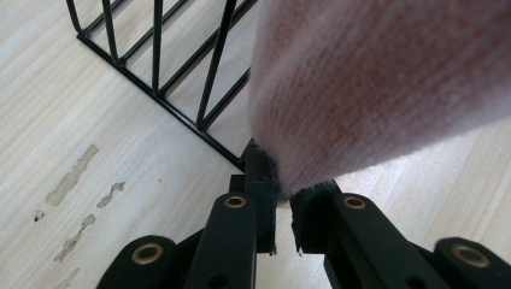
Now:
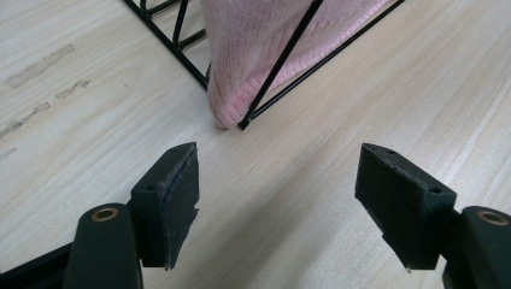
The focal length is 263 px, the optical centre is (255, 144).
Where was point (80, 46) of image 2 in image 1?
[103, 144]
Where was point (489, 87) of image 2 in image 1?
out of view
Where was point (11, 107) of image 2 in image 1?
[60, 227]
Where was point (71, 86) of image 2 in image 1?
[108, 191]
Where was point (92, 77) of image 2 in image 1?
[125, 178]
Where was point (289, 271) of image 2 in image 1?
out of view
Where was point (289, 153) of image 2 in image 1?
hidden
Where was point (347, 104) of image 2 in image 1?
hidden
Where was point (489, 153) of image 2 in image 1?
out of view
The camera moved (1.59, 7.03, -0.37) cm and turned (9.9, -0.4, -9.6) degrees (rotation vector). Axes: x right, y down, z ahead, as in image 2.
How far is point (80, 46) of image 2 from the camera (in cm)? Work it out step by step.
In image 1: (103, 144)
Lens distortion: small
With the camera's turn undone = (103, 144) rotated by (-9.9, 0.4, 9.6) degrees = (103, 164)
Shift in y = 164 − 46 = 118 px
Pixels from centre = 164 − 144 = 20 px
Depth = (focal length × move down − pixels from centre × move ahead) ÷ shift = (263 × 7.03 − 20 × (-0.37)) ÷ 118 = (1848.89 − (-7.4)) ÷ 118 = 1856.29 ÷ 118 = 15.7 cm
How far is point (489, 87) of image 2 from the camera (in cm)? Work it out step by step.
In image 1: out of view, so can't triangulate
Depth ≈ 17.5 cm
